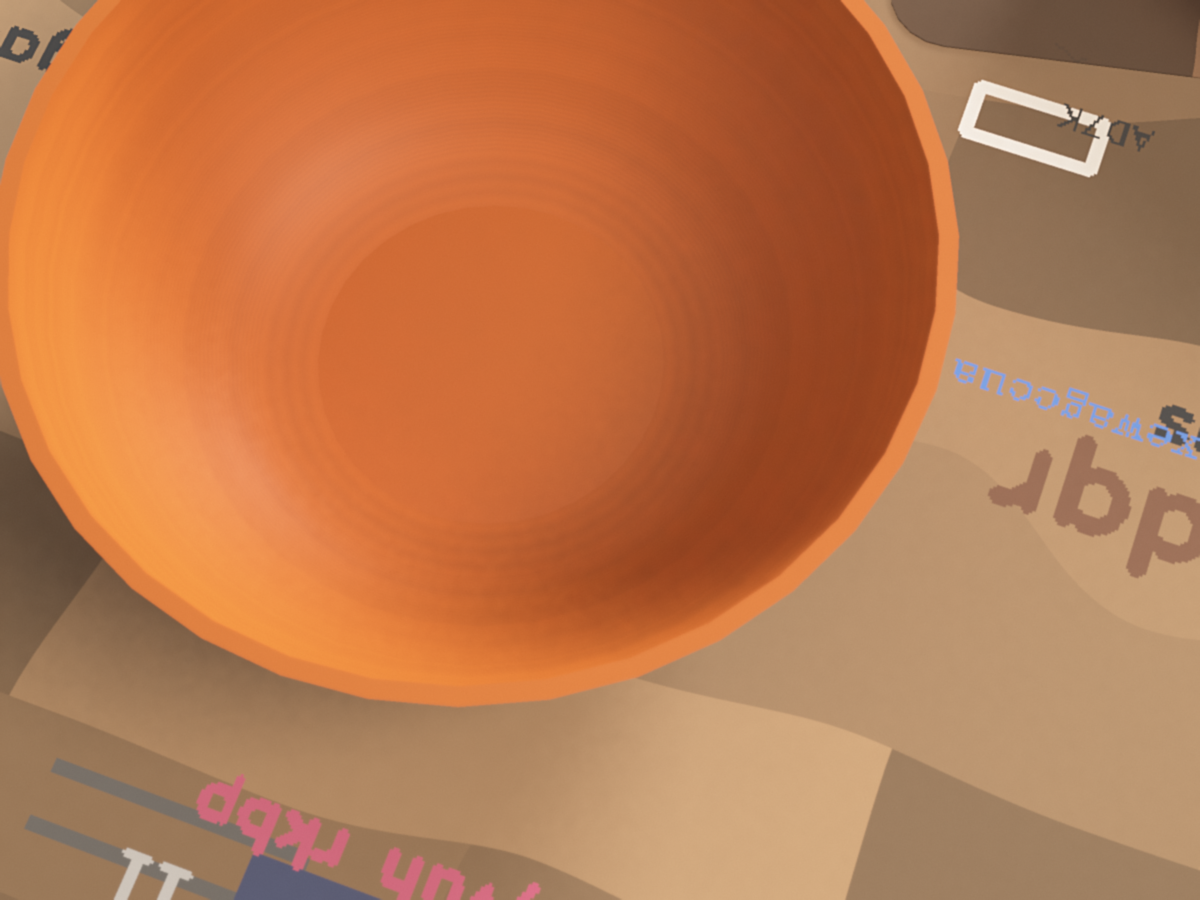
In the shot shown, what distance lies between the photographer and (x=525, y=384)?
0.397 meters

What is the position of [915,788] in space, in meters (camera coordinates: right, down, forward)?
(0.051, 0.055, 0.375)

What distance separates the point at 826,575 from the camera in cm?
38.8

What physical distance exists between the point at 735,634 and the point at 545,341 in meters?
0.061

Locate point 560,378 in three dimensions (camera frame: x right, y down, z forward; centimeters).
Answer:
(-0.7, -1.2, 39.7)

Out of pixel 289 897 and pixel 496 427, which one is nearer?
pixel 289 897

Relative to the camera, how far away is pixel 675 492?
0.387m

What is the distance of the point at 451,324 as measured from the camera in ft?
1.316

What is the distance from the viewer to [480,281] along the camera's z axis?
1.325ft

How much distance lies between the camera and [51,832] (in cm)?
37.4

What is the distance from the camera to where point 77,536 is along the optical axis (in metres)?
0.392

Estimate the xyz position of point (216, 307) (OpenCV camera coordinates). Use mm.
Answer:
(-66, -24, 395)

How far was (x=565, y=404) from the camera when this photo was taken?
39.5cm

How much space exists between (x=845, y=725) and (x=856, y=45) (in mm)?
110

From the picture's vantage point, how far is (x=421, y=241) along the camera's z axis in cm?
40.7

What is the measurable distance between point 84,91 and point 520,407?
89mm

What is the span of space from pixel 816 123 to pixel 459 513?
0.290ft

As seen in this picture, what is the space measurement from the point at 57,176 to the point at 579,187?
0.093 metres

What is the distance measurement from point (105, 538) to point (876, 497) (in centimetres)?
11.3
